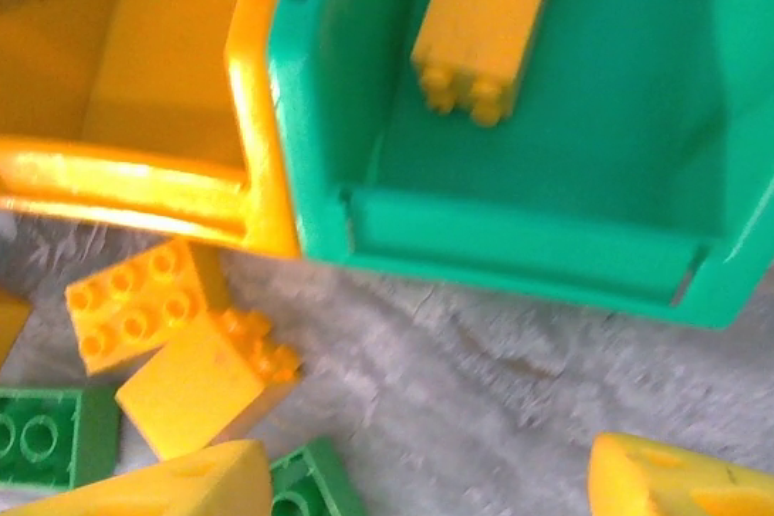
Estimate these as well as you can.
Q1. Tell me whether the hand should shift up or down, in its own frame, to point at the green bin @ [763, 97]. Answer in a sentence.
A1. To aim directly at the green bin @ [763, 97], the end effector must shift, in its own frame, up.

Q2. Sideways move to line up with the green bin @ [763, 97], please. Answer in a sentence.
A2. Centering the tool tip on the green bin @ [763, 97] calls for a sideways translation of 7.8 cm to the right.

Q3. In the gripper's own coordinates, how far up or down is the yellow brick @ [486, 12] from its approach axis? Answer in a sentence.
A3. In the gripper's own frame, the vertical correction needed to align with the yellow brick @ [486, 12] is 6.7 cm up.

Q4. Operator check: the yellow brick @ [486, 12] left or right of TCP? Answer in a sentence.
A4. Relative to my fingers, the yellow brick @ [486, 12] is on my right.

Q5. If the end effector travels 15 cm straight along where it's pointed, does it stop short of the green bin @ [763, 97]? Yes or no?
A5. no

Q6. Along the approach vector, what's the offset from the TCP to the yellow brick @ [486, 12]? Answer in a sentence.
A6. The forward offset of the yellow brick @ [486, 12] from the gripper's fingertips along the tool axis is 10.7 cm.

